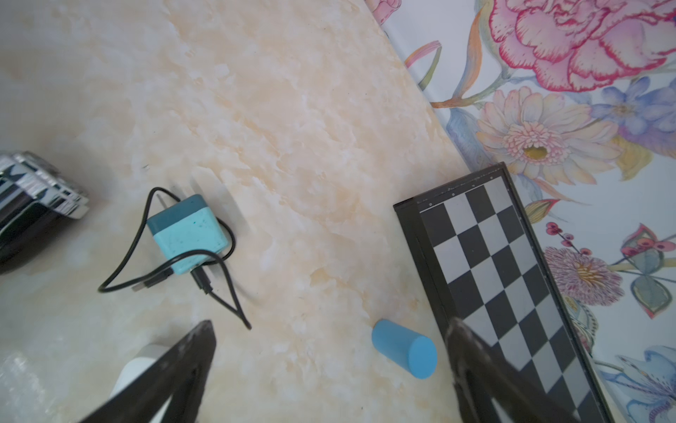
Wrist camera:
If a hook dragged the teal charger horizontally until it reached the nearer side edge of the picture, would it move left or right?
left
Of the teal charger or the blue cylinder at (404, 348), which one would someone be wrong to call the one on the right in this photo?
the teal charger
